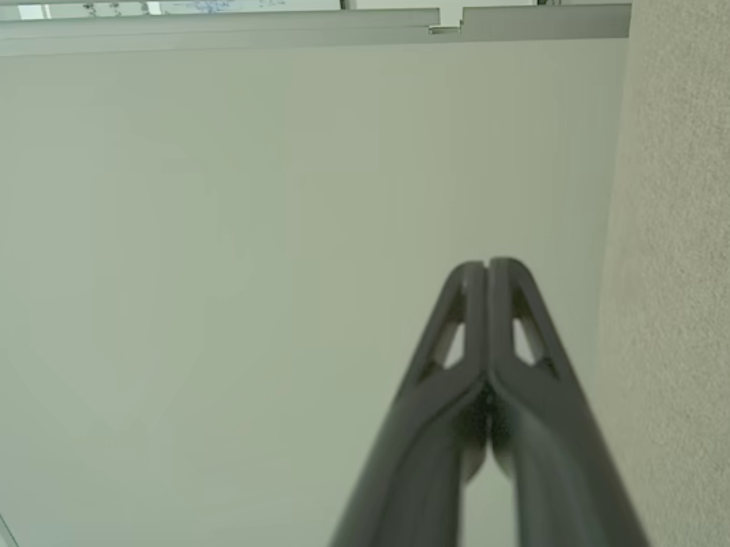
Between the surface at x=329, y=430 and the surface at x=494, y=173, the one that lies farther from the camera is the surface at x=329, y=430.
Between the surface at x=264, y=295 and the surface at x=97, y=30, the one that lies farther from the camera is the surface at x=264, y=295.
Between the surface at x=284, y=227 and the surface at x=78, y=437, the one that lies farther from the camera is the surface at x=78, y=437.
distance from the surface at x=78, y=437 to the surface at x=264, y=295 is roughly 38.5 centimeters
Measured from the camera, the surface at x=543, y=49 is 73.3 centimeters away.
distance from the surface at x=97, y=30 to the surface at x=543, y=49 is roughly 49.1 centimeters
